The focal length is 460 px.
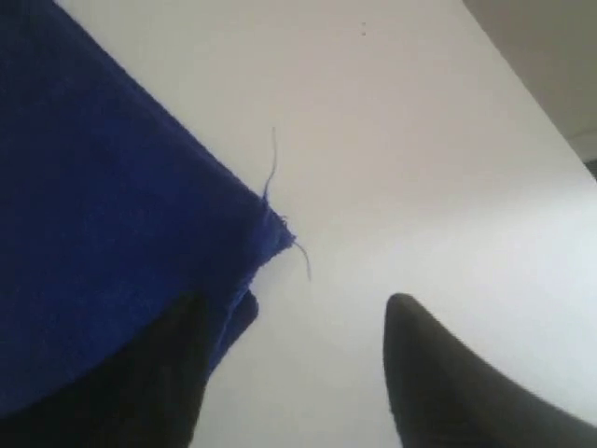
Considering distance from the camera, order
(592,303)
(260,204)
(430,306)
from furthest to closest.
1. (592,303)
2. (430,306)
3. (260,204)

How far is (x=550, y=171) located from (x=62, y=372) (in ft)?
1.04

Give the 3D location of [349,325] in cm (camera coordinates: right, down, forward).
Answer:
(2.5, 5.8, 22.0)

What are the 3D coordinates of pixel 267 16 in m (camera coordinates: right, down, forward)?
(-0.015, -0.094, 0.230)

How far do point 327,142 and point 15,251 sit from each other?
0.470 ft

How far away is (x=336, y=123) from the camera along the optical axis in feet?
0.79

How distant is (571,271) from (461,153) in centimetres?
11.9

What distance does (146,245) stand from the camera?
0.18 metres

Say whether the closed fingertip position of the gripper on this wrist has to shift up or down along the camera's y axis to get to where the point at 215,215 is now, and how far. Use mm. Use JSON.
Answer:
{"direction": "up", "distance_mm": 27}

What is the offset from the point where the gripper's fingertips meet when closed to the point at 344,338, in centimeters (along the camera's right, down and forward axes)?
(2.3, 3.1, 9.7)

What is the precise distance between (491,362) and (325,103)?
171 millimetres

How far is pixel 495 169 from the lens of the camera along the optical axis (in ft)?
0.97

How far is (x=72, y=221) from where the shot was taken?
0.17 m

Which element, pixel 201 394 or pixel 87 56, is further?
pixel 87 56

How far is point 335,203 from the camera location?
22.9cm

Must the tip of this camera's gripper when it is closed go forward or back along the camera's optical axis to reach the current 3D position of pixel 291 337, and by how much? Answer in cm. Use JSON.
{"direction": "forward", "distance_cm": 8.3}

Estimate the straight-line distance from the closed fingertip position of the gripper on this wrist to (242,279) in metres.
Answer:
0.08

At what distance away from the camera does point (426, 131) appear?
0.893ft

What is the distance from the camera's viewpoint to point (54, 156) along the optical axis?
16.9 cm

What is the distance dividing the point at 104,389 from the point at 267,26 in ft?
0.65

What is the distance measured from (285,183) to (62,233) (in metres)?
0.10

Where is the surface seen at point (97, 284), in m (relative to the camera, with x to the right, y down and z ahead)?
(-0.073, 0.029, 0.168)

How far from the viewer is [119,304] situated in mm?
170

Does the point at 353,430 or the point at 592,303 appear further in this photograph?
the point at 592,303

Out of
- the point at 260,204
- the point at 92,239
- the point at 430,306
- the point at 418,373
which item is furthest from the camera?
the point at 430,306

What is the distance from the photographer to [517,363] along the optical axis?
271 mm
